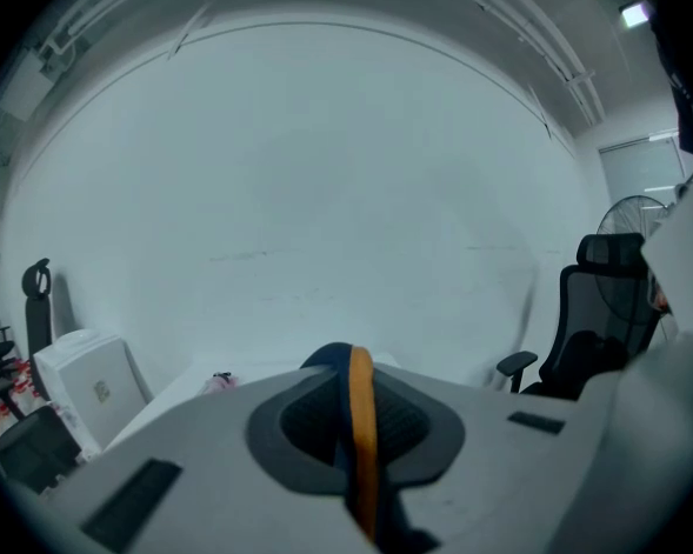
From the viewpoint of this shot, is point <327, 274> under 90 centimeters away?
yes
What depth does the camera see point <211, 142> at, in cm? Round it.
Around 37 centimeters.
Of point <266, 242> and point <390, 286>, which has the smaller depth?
Looks like point <266, 242>.
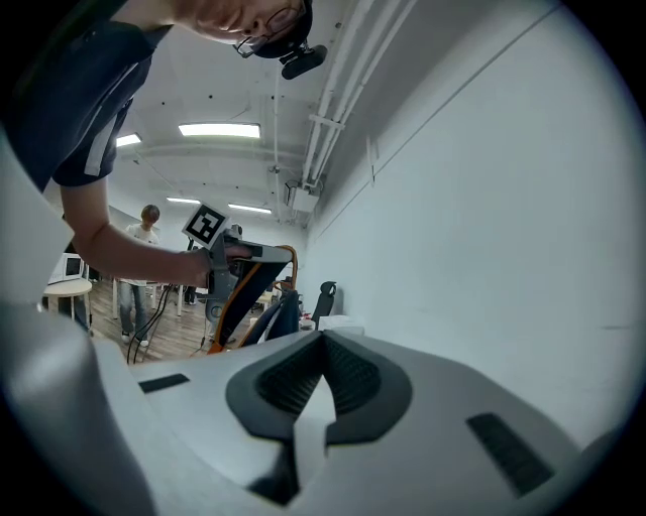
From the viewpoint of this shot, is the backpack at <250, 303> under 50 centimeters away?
yes
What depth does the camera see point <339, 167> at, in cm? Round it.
Around 236 centimeters.
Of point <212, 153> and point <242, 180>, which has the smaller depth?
Looks like point <212, 153>.
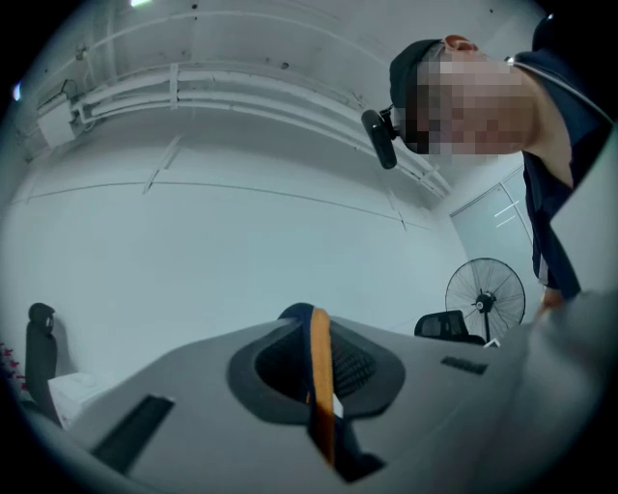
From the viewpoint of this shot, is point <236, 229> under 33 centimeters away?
no
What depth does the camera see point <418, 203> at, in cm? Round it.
Around 210 centimeters.
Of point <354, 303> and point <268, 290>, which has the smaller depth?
Looks like point <268, 290>.
